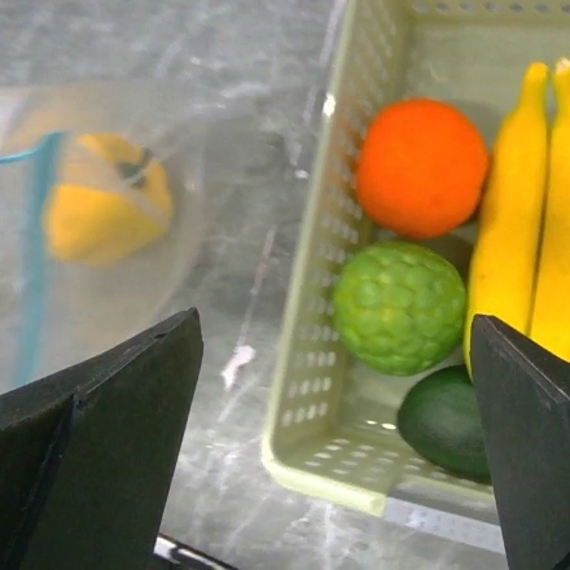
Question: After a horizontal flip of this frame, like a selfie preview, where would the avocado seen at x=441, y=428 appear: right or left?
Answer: Left.

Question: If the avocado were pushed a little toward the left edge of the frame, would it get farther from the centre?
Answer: No.

